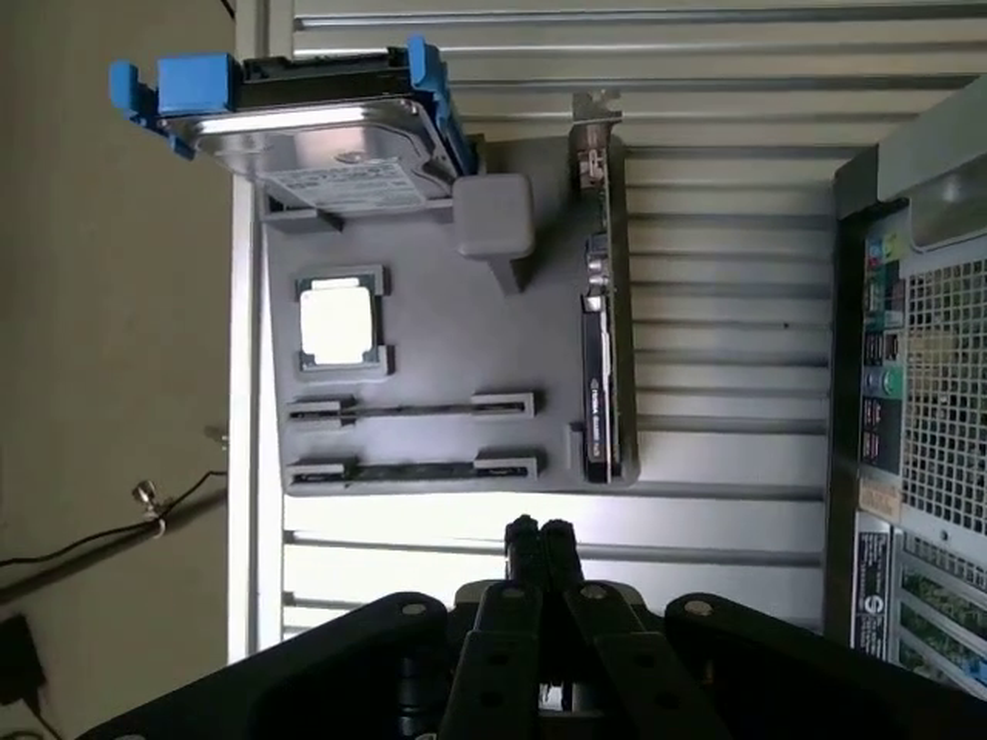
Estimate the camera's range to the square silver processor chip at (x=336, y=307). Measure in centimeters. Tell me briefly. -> About 35.1 cm from the camera.
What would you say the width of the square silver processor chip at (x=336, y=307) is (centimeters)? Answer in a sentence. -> I'd estimate 4.2 cm.
